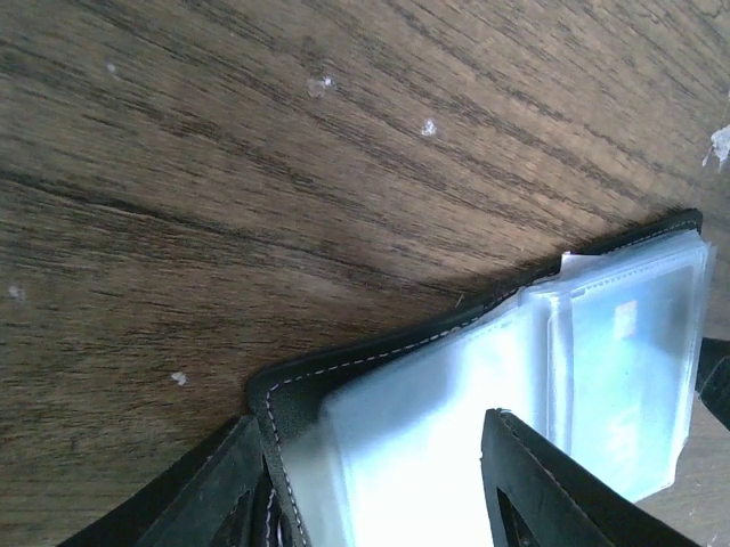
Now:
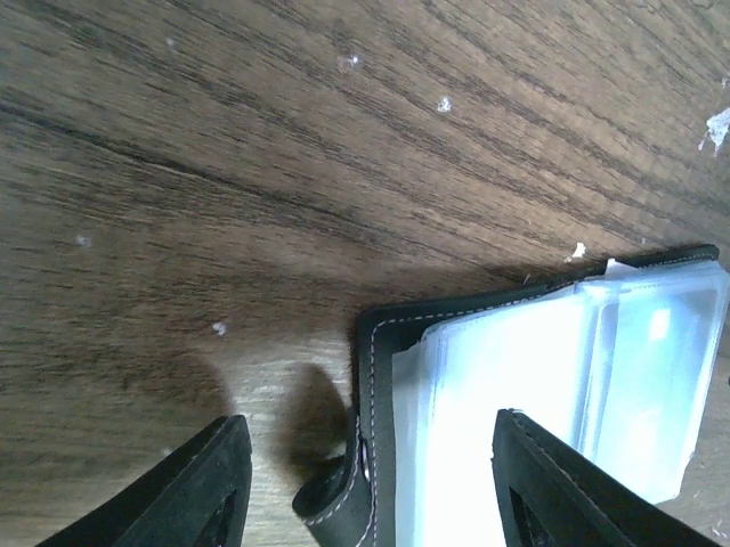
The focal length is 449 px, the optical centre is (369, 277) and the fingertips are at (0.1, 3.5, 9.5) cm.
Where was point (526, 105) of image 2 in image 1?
[519, 125]
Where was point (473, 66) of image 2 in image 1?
[461, 85]
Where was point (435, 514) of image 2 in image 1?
out of view
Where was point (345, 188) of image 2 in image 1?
[317, 222]
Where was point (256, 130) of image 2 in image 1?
[215, 163]
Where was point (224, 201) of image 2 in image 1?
[180, 241]
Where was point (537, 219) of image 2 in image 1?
[530, 245]
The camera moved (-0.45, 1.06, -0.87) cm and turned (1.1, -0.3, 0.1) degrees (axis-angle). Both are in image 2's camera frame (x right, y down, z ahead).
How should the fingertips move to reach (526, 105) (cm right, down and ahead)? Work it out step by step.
Match in image 1: (519, 125)
Lens distortion: small
With the camera's turn undone = (519, 125) rotated by (-1.1, 0.3, -0.1) degrees = (520, 134)
Shift in y = 134 - 105 = 29 px
Pixels from centre = 134 - 277 = -143 px
Depth = (focal length · move down - pixels from centre · move ahead) / shift = (449 · 1.06 - (-143) · (-0.87)) / 29 = (475.94 - 124.41) / 29 = 351.53 / 29 = 12.1 cm
Right of the camera = (x - centre x) · depth / focal length = (526 - 369) · 12.1 / 449 = 4.2 cm
Down from the camera = (y - centre y) · depth / focal length = (105 - 277) · 12.1 / 449 = -4.6 cm
Offset = (right, down, depth) - fingertips = (4.2, -4.6, 12.1) - (0.1, 3.5, 9.5) = (4.1, -8.1, 2.6) cm
Would the fingertips close on that exact spot? no
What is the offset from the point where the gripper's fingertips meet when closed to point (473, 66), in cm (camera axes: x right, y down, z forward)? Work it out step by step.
Match in image 1: (461, 85)
Lens distortion: small
With the camera's turn undone = (461, 85) rotated by (-1.1, 0.3, -0.1) degrees = (462, 95)
Shift in y = 95 - 66 = 29 px
Pixels from centre = 95 - 277 = -182 px
Depth = (focal length · move down - pixels from centre · move ahead) / shift = (449 · 1.06 - (-182) · (-0.87)) / 29 = (475.94 - 158.34) / 29 = 317.6 / 29 = 11.0 cm
Right of the camera = (x - centre x) · depth / focal length = (473 - 369) · 11.0 / 449 = 2.5 cm
Down from the camera = (y - centre y) · depth / focal length = (66 - 277) · 11.0 / 449 = -5.2 cm
Offset = (right, down, depth) - fingertips = (2.5, -5.2, 11.0) - (0.1, 3.5, 9.5) = (2.4, -8.7, 1.5) cm
Would the fingertips close on that exact spot? no
